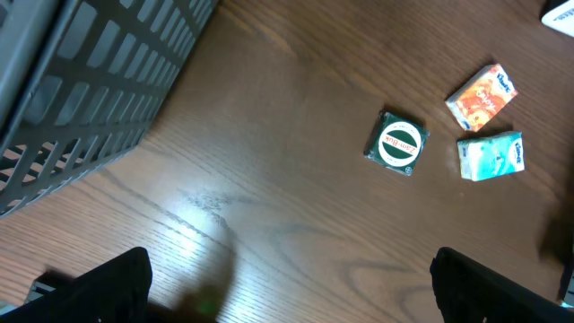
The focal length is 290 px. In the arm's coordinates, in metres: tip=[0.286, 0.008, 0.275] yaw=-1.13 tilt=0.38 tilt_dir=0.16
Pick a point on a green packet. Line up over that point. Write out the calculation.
Green packet: pixel (491, 155)
Where the gripper would land: (264, 168)
Error right in the image ≈ 0.286 m
Error up in the image ≈ 0.020 m
Image right, in the arm's axes = (cos(yaw), sin(yaw)) = (cos(-1.13), sin(-1.13)) = (0.427, -0.904)
Image up, in the arm's axes = (-sin(yaw), cos(yaw)) = (0.904, 0.427)
Move = error right * image right + error up * image up = 0.286 * (0.427, -0.904) + 0.020 * (0.904, 0.427) = (0.140, -0.250) m
New position = tip + move = (0.286, 0.008) + (0.140, -0.250) = (0.426, -0.242) m
Length of the move = sqrt(0.140^2 + (-0.250)^2) = 0.287 m
Lined up before moving (within 0.02 m)? 0.287 >= 0.02, so no
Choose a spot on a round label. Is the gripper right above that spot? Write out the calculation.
Round label: pixel (399, 139)
Where the gripper would land: (264, 168)
Error right in the image ≈ 0.166 m
Error up in the image ≈ 0.039 m
Image right, in the arm's axes = (cos(yaw), sin(yaw)) = (cos(-1.13), sin(-1.13)) = (0.427, -0.904)
Image up, in the arm's axes = (-sin(yaw), cos(yaw)) = (0.904, 0.427)
Move = error right * image right + error up * image up = 0.166 * (0.427, -0.904) + 0.039 * (0.904, 0.427) = (0.106, -0.133) m
New position = tip + move = (0.286, 0.008) + (0.106, -0.133) = (0.392, -0.125) m
Length of the move = sqrt(0.106^2 + (-0.133)^2) = 0.170 m
Lined up (within 0.02 m)? 0.170 >= 0.02, so no
